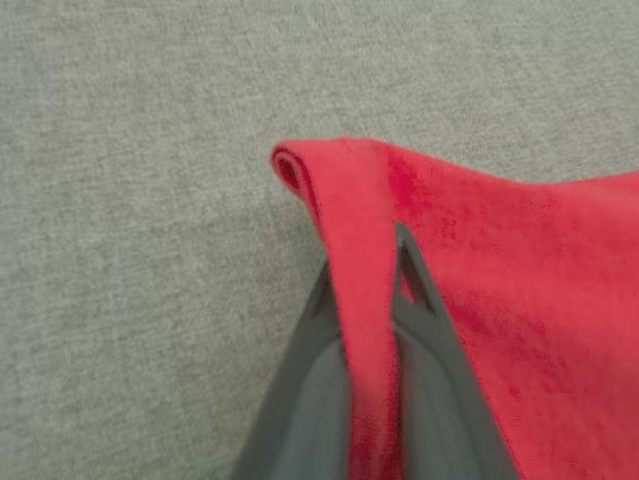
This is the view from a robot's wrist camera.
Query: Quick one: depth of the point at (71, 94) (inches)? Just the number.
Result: 5.0
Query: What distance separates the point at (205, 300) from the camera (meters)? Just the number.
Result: 0.112
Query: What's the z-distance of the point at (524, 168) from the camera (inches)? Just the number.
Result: 5.7
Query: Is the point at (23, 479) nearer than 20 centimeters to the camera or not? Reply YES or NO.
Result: YES.
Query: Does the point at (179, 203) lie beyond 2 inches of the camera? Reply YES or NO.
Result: YES.
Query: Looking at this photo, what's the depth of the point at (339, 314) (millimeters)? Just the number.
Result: 81
